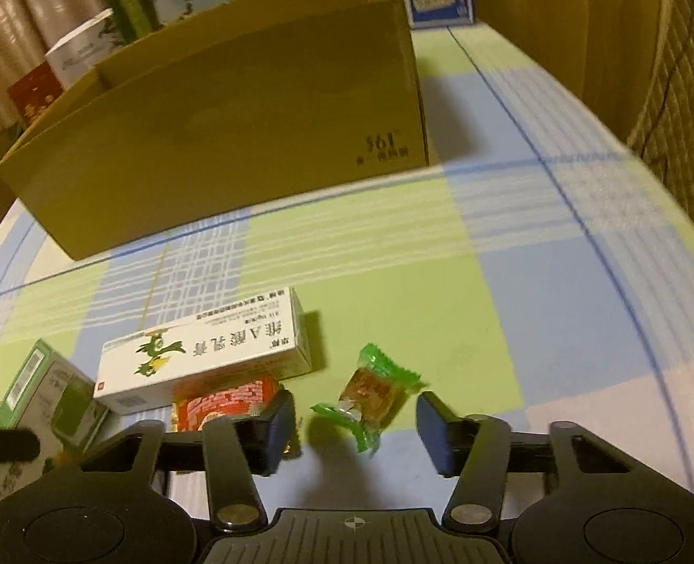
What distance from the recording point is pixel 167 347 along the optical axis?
0.20 metres

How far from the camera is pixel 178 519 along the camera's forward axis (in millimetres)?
52

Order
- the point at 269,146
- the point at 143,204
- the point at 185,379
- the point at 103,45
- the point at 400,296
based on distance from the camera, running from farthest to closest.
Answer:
the point at 103,45, the point at 143,204, the point at 269,146, the point at 400,296, the point at 185,379

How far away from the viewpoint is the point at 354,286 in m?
0.23

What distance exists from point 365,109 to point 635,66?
0.80 meters

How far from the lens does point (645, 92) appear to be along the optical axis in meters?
0.65

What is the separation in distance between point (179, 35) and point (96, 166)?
21.3cm

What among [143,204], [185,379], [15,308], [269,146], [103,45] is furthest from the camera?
[103,45]

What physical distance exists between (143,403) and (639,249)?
311 millimetres

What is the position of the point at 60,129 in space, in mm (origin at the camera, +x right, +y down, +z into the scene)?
(-206, -113, 216)

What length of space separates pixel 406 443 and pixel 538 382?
68mm

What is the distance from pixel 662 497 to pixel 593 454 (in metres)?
0.02

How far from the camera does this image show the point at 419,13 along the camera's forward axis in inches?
18.62

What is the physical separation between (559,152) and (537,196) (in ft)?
0.21

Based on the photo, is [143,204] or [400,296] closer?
[400,296]

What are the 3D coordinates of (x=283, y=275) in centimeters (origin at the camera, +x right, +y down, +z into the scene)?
(-4.0, -0.4, 24.9)

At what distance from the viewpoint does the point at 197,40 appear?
36.1 centimetres

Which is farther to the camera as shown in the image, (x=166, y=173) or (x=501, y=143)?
(x=501, y=143)

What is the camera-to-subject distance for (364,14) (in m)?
0.19

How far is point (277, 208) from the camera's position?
0.29m

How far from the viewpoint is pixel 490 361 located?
0.18 meters

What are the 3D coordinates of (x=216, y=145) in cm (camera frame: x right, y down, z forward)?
(-8.9, -9.4, 25.2)

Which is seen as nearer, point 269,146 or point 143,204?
point 269,146
